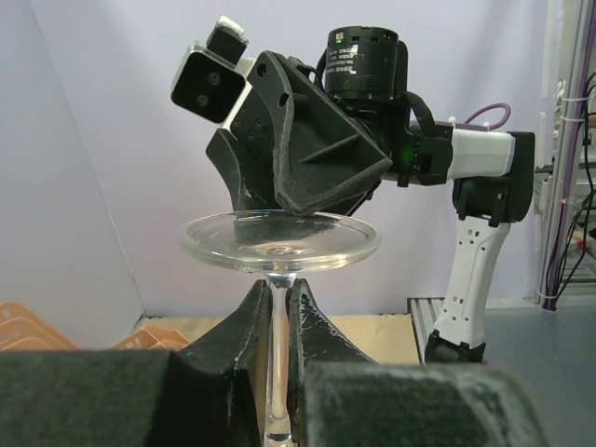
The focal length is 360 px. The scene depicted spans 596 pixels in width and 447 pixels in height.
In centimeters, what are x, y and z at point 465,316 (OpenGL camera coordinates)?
(24.4, -13.4, -54.0)

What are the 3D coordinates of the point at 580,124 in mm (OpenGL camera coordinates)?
(501, 184, -645)

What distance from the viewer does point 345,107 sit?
28.2 centimetres

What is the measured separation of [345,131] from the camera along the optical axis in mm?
197

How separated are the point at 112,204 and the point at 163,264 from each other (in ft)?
0.65

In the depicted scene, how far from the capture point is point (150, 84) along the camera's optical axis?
0.78m

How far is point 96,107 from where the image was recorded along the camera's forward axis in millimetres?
811

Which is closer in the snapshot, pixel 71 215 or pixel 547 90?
pixel 547 90

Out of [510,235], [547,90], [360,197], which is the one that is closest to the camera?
[360,197]

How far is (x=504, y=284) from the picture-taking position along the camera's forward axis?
2.772 feet

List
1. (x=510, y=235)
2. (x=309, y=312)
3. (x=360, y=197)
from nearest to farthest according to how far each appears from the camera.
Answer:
(x=309, y=312)
(x=360, y=197)
(x=510, y=235)

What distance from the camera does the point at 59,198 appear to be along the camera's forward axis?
0.78 m

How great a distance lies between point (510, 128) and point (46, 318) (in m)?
1.04

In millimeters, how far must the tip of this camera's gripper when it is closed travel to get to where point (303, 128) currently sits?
89

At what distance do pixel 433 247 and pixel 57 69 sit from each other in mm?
930

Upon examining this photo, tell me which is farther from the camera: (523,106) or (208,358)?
(523,106)

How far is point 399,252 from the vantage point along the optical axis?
852mm

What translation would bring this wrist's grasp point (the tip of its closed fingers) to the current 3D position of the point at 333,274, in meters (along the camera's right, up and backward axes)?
(0.085, -0.092, -0.746)

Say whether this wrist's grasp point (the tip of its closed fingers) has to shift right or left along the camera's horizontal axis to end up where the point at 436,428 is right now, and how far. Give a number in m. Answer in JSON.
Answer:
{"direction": "right", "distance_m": 0.020}

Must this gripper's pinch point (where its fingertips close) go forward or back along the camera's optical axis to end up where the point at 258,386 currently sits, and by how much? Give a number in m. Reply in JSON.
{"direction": "back", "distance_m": 0.081}

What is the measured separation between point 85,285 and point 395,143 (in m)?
0.82

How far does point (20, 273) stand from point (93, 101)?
1.297 feet

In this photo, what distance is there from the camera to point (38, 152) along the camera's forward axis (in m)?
0.73

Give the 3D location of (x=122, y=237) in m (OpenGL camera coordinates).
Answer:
(-0.477, -0.027, -0.952)

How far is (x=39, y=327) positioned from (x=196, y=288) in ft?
1.23

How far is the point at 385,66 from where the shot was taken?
272mm
